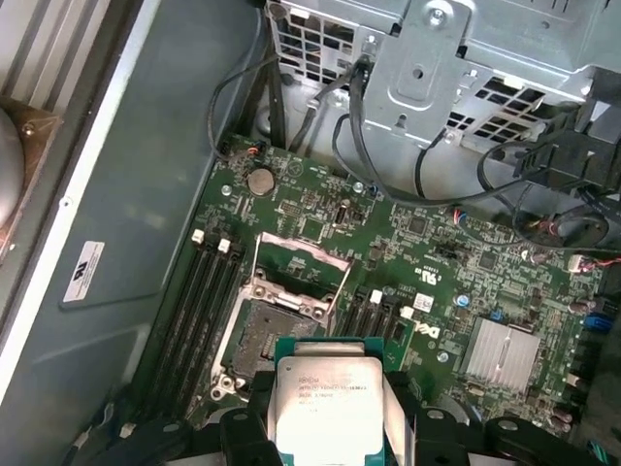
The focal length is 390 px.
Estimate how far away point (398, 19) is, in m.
0.220
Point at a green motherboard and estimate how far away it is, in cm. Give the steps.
Location: (430, 288)
Edges: (176, 268), (569, 399)
Apparent size = √((569 - 176)² + (399 - 268)²) = 414 px
Physical size ≈ 30.7 cm
Distance = focal length × physical size / apparent size = 390 × 30.7 / 414 = 28.9 cm
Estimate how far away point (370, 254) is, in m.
0.290
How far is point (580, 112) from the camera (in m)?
0.217
